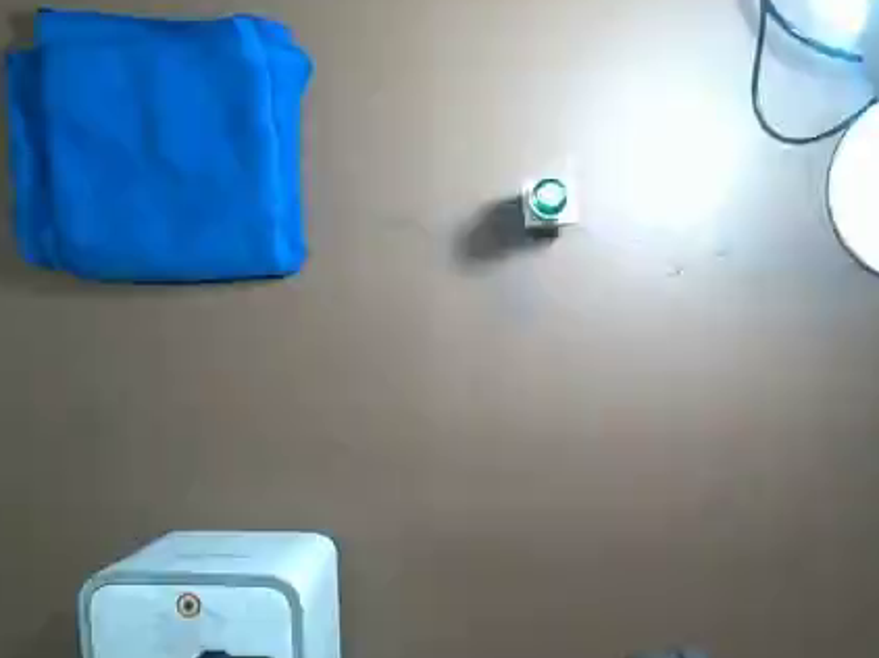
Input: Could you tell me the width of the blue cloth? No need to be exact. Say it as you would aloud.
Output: Two hundred seven millimetres
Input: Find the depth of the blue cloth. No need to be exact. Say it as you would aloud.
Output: Five hundred sixty-two millimetres
